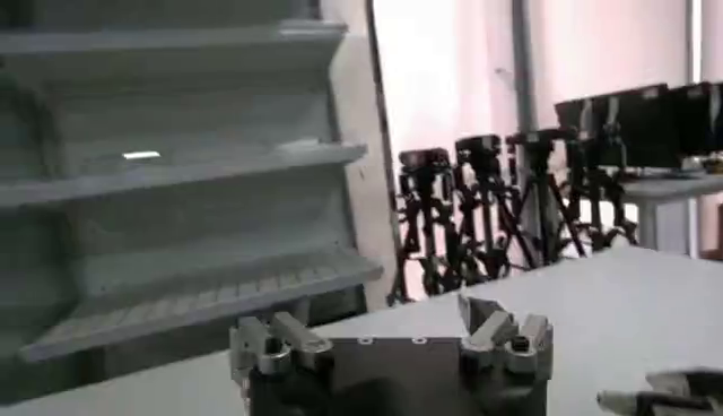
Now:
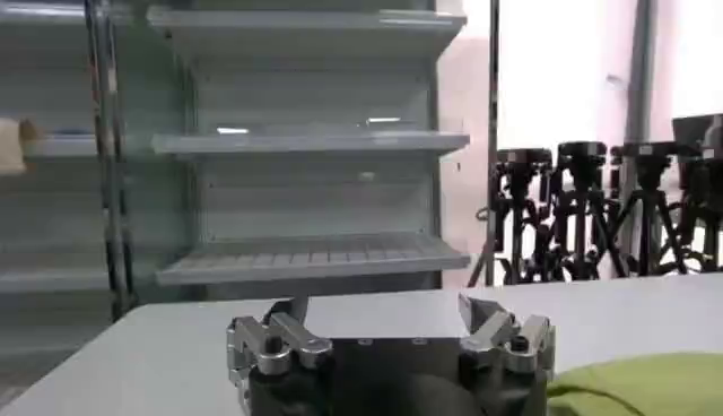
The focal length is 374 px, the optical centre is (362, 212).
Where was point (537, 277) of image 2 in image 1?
[454, 273]
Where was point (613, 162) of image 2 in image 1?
[509, 151]
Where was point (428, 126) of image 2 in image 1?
[331, 137]
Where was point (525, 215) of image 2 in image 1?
[435, 213]
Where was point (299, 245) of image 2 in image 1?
[206, 281]
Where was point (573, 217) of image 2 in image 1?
[478, 209]
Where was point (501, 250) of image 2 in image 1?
[417, 250]
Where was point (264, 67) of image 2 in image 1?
[139, 90]
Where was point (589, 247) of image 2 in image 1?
[497, 234]
